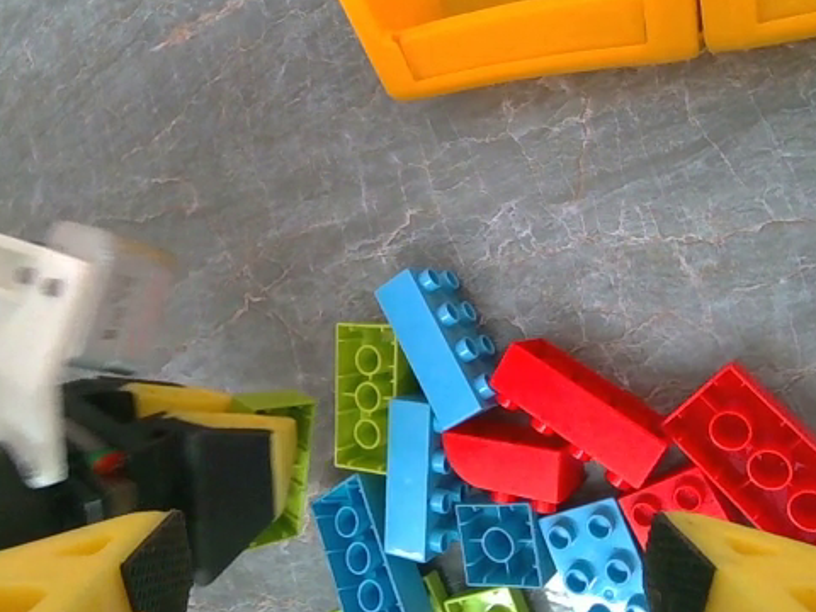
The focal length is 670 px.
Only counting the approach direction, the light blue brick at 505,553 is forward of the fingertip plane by 118 millimeters.
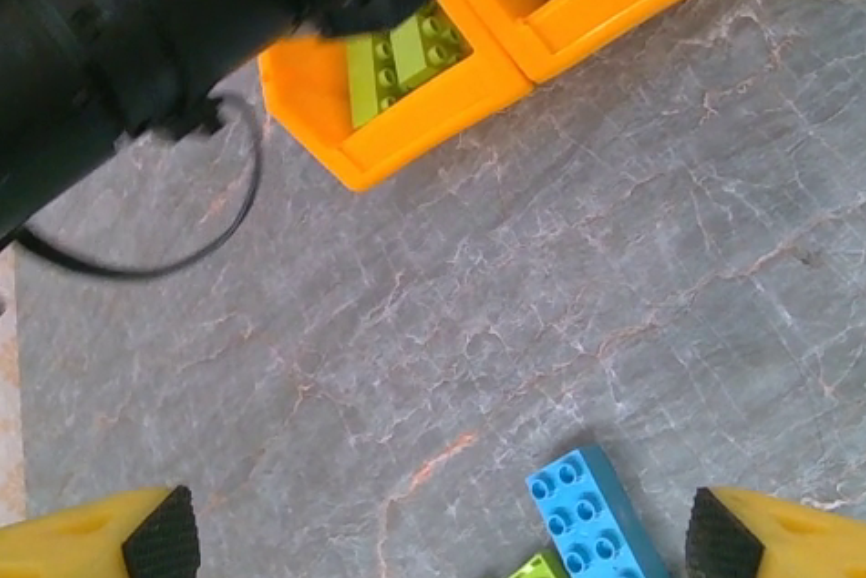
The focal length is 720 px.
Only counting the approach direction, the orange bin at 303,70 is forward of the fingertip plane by 312 millimeters.
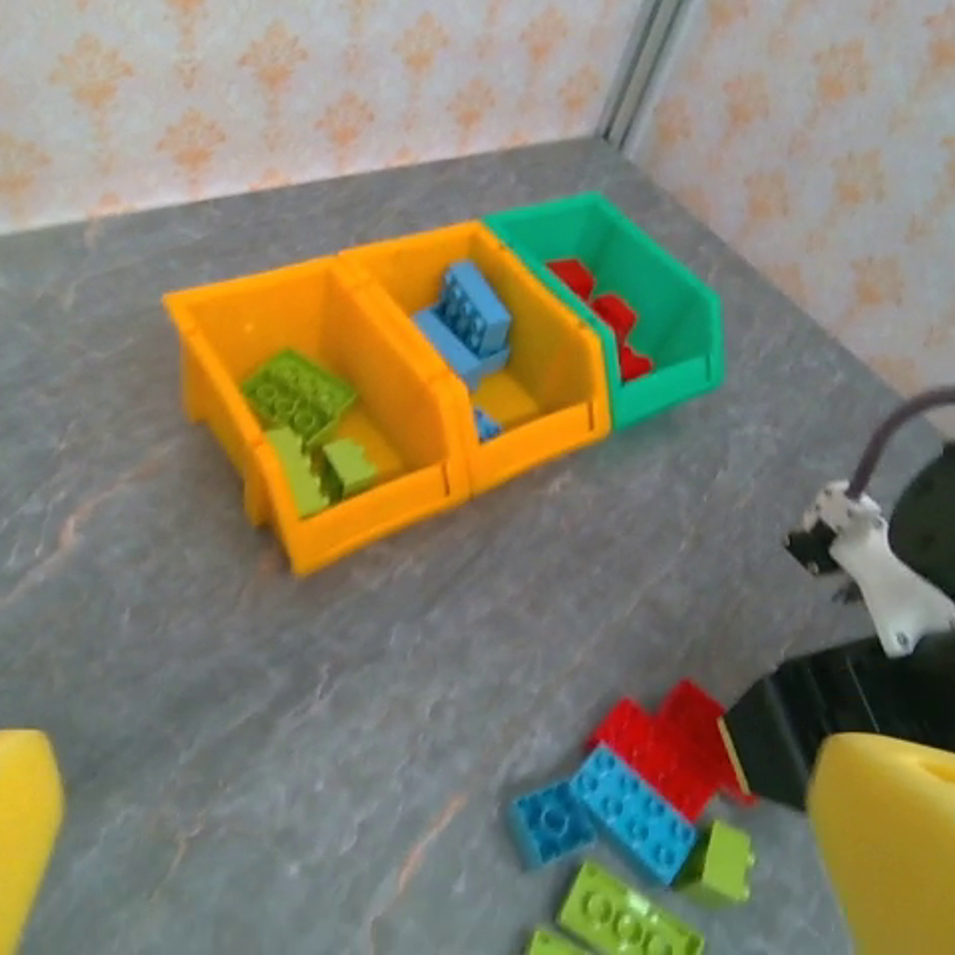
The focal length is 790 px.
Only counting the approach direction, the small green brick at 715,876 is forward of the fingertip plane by 181 millimeters.
